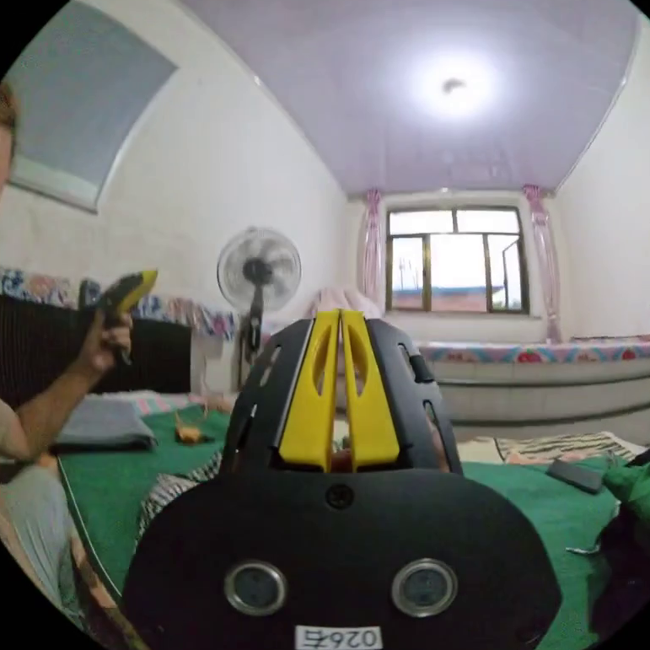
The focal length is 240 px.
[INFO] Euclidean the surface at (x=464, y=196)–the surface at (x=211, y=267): 3.327 m.
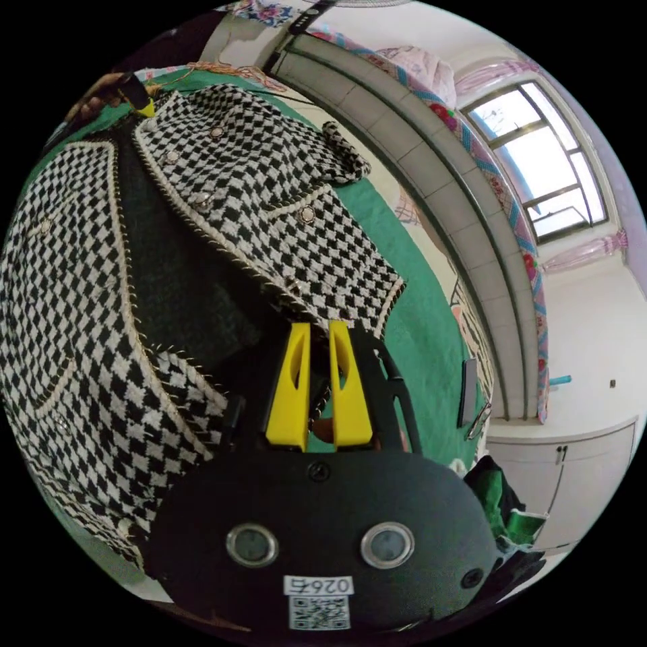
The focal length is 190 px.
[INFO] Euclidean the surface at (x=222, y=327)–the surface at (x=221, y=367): 0.033 m.
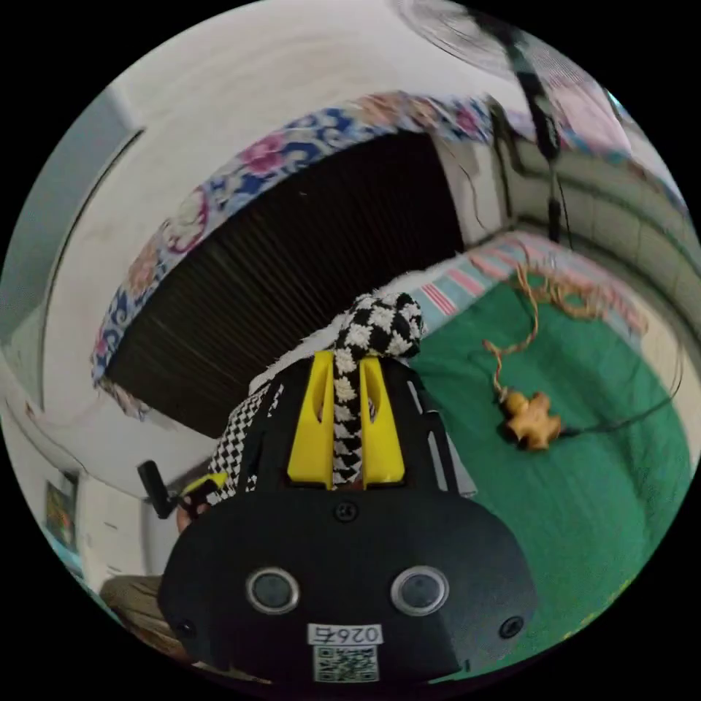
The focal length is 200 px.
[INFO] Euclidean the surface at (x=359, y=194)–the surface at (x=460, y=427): 0.600 m.
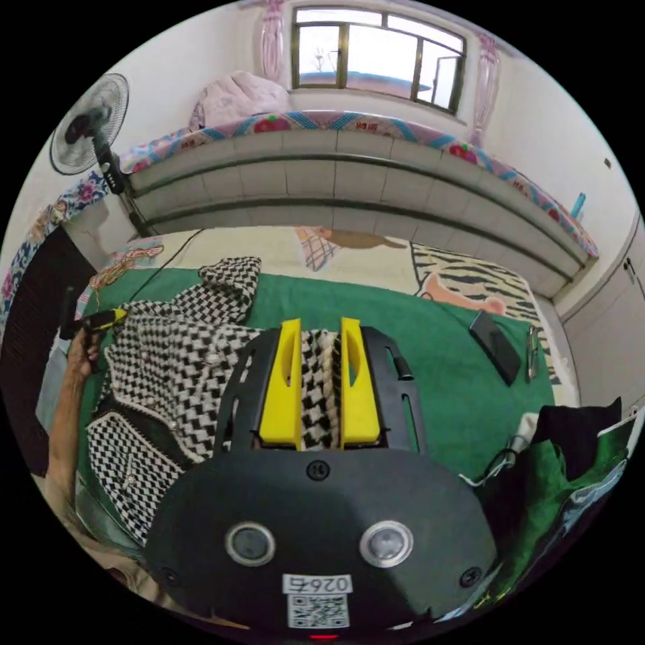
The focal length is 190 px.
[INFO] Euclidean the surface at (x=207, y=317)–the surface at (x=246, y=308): 0.091 m.
